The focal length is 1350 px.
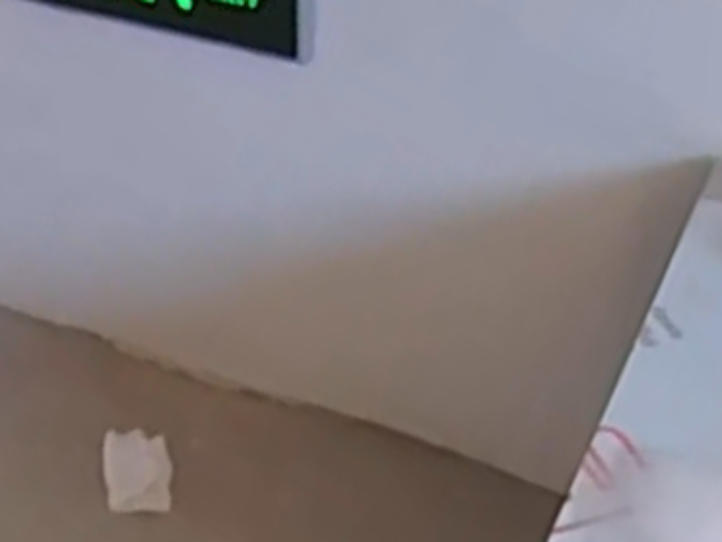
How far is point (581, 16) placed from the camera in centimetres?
127.7

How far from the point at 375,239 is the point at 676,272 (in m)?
0.53

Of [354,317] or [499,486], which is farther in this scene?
[354,317]

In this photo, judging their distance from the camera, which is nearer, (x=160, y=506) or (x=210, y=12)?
(x=210, y=12)

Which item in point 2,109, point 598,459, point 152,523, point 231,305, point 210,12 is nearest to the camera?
point 598,459

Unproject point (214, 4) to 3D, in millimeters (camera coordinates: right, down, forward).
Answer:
(-139, -254, 1282)

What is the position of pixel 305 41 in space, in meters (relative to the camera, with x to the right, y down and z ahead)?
(-0.051, -0.214, 1.263)

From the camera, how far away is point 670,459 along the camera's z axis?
902 millimetres

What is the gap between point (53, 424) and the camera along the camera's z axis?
152.8cm

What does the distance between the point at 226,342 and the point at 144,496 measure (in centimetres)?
22.4

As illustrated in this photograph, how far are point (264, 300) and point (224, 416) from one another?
145 mm

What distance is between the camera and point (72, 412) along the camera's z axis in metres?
1.54

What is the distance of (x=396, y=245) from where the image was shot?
1531 millimetres

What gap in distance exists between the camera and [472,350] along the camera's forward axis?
1524 mm

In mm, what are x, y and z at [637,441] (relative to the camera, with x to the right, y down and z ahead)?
(179, 111, 917)

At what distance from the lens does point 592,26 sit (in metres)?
1.27

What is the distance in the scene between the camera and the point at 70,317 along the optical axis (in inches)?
66.46

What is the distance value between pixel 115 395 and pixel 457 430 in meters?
0.39

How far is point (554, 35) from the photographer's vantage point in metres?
1.30

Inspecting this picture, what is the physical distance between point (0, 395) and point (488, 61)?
2.260 feet

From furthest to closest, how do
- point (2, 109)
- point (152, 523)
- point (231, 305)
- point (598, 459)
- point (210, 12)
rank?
point (2, 109) > point (231, 305) > point (152, 523) > point (210, 12) > point (598, 459)

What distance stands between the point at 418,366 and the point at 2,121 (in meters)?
1.17
